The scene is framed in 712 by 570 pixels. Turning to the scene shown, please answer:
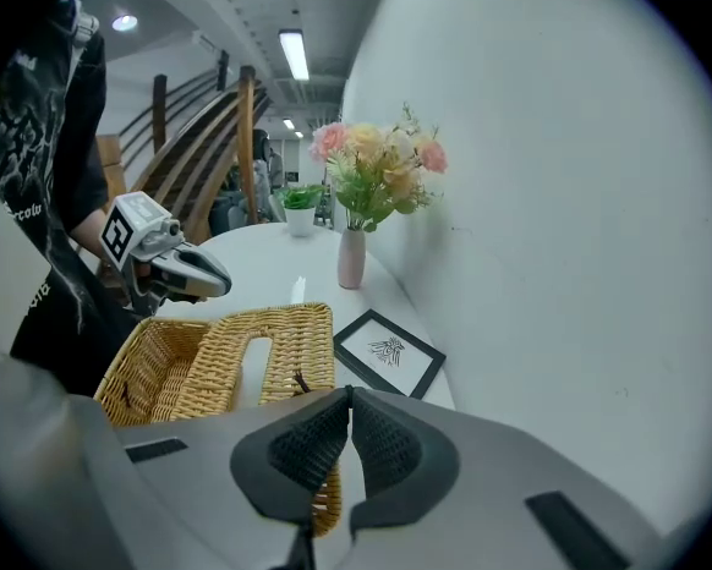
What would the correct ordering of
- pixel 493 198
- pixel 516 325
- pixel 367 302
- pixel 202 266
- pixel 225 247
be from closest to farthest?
pixel 516 325, pixel 493 198, pixel 202 266, pixel 367 302, pixel 225 247

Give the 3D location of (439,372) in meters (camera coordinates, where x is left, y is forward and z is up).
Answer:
(-0.130, 0.256, -0.134)

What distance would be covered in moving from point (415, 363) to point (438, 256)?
0.18 m

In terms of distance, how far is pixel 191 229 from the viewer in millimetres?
1337

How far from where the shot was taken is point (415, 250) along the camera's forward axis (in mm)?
379

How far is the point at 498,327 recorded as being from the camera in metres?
0.18

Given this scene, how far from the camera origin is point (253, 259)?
0.49m

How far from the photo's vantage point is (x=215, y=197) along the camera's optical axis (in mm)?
1721

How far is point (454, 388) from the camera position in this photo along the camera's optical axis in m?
0.24

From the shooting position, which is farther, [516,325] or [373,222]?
[373,222]

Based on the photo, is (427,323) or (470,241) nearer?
(470,241)

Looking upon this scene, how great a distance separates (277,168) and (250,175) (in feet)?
5.40

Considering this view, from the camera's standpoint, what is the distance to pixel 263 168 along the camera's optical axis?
2.90 meters

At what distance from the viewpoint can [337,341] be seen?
0.911ft

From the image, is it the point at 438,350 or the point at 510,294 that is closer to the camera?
the point at 510,294

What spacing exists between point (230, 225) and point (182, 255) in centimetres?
216.2

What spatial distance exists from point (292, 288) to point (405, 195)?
29.4 centimetres

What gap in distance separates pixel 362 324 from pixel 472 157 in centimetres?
31.0

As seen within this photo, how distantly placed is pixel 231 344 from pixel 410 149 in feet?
0.99

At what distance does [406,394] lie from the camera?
217 millimetres

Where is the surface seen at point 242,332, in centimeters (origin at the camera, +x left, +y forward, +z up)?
(12.2, 17.7, -5.0)

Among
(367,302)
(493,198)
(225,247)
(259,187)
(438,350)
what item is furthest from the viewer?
(259,187)

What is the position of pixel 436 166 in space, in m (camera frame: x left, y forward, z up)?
(-0.103, 0.210, 0.154)
